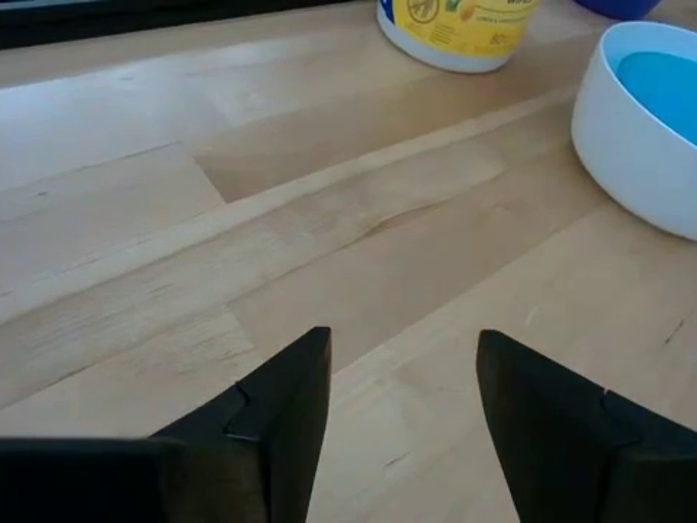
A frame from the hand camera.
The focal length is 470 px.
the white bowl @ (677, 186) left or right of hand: right
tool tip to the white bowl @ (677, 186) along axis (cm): 13.9
